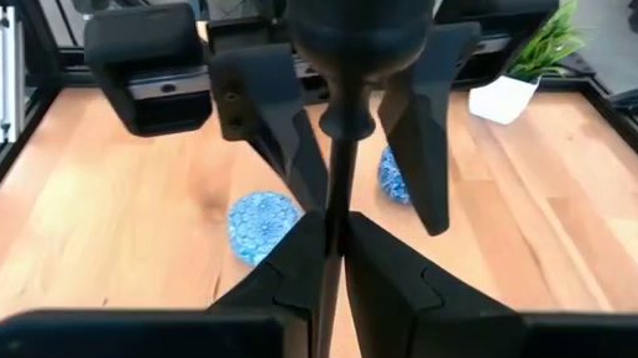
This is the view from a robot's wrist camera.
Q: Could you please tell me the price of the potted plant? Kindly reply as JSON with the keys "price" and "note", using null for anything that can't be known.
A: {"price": null, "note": "The photo doesn't show what the plant cost, so I can't tell."}
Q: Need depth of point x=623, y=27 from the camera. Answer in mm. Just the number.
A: 2677
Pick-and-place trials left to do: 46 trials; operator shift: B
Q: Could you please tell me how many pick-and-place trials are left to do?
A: 46 trials
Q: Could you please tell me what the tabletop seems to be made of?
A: The tabletop seems to be made of wood.
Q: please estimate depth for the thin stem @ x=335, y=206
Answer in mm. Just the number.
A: 102
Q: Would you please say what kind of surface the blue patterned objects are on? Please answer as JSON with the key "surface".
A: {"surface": "a light brown wooden tabletop"}
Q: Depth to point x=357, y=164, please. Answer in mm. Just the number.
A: 445
